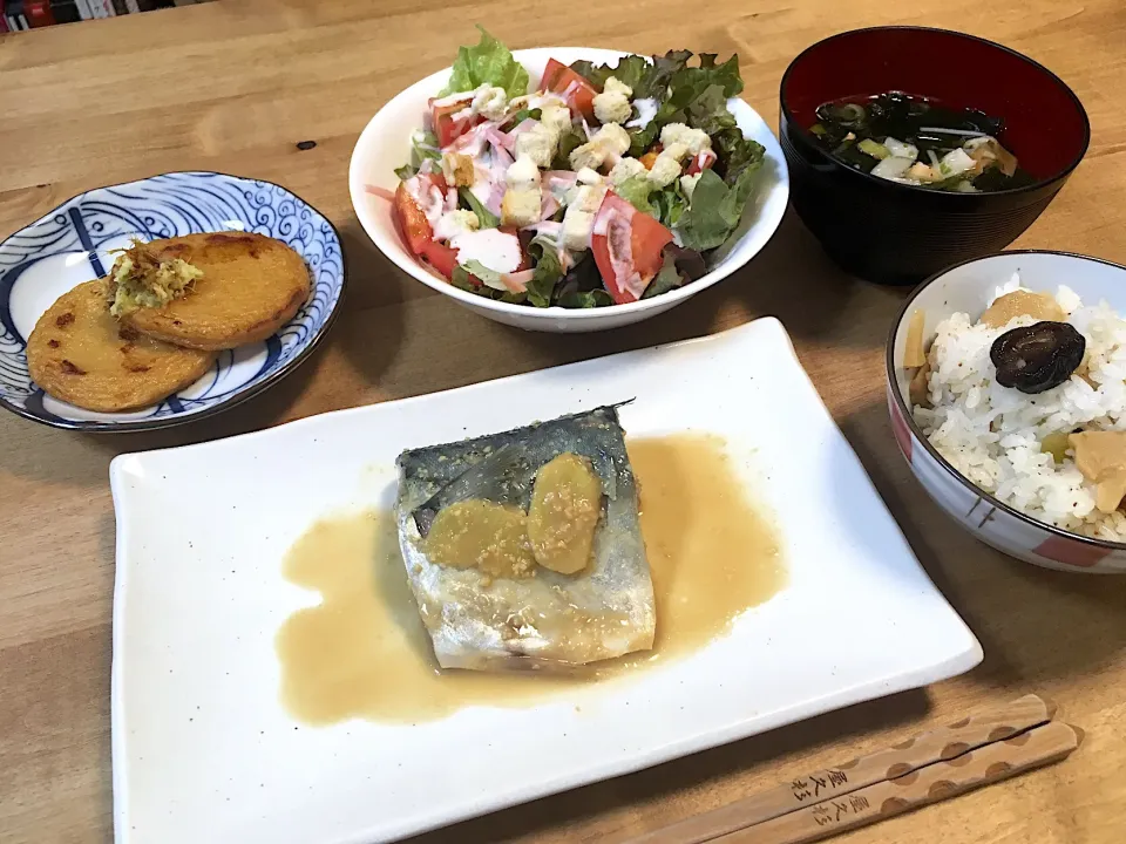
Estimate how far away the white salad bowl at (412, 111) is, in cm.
36.3
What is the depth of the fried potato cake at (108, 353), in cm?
35.2
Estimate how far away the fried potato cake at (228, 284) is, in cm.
36.7
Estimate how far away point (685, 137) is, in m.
0.380
